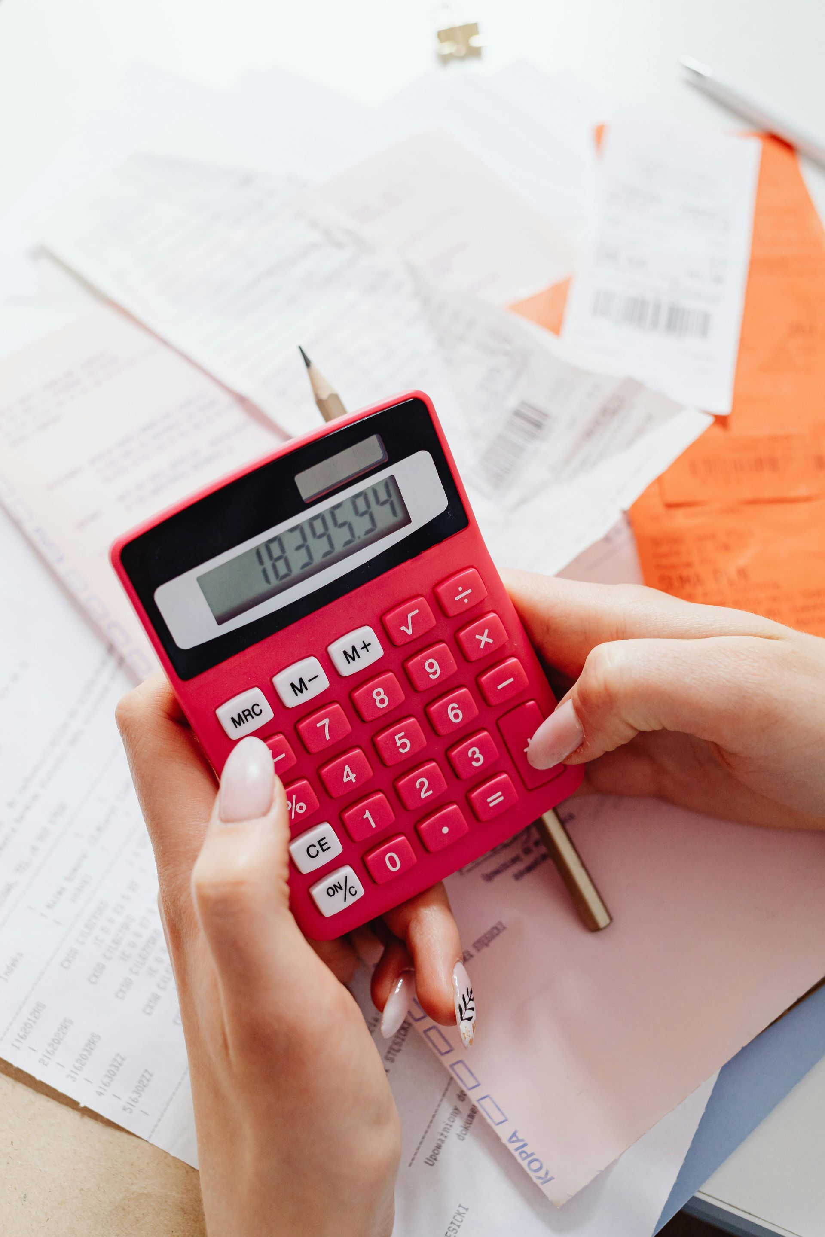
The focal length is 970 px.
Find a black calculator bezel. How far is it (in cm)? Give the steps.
Location: (266, 512)
Endpoints: (142, 604), (439, 446)
Span in the image = √((439 − 142)² + (604 − 446)²) = 336 px
Actual span ≈ 9.5 cm
Depth = focal length × actual span ÷ span in the image = 970 × 9.5 ÷ 336 = 27.4 cm
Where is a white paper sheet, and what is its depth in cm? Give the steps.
Location: (668, 261)
Endpoints: (656, 387), (680, 125)
Span in the image = √((680 − 656)² + (387 − 125)²) = 263 px
Actual span ≈ 11.8 cm
Depth = focal length × actual span ÷ span in the image = 970 × 11.8 ÷ 263 = 43.5 cm
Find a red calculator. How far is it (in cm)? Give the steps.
Location: (352, 656)
Endpoints: (271, 455), (442, 875)
Span in the image = √((442 − 271)² + (875 − 455)²) = 453 px
Actual span ≈ 13.4 cm
Depth = focal length × actual span ÷ span in the image = 970 × 13.4 ÷ 453 = 28.7 cm
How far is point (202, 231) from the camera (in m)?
0.425
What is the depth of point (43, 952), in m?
0.342
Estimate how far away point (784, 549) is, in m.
0.387
